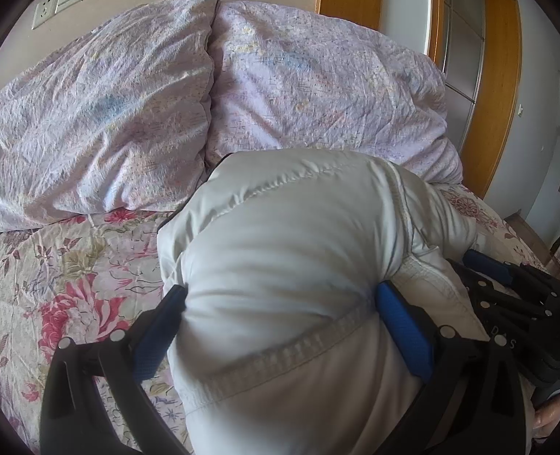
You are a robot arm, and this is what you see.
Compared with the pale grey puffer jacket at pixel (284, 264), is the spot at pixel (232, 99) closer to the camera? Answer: No
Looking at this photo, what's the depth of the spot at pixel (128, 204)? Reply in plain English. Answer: Measured from the camera, the spot at pixel (128, 204) is 24.2 centimeters away.
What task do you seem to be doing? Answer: Handling or folding a shiny garment.
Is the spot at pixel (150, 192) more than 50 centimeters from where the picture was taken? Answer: No
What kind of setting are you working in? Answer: I'm in a bedroom, over a bed with a floral cover.
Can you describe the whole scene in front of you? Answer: A shiny, pale, puffy piece of fabric that looks like a garment is bunched up in front of me, with black gripper parts pressing on it and a person's hand at the right edge. Behind it are a bed cover with red and pink flowers and two pale, patterned pillows. Wood-framed panels and a grey wall are visible in the background on the right.
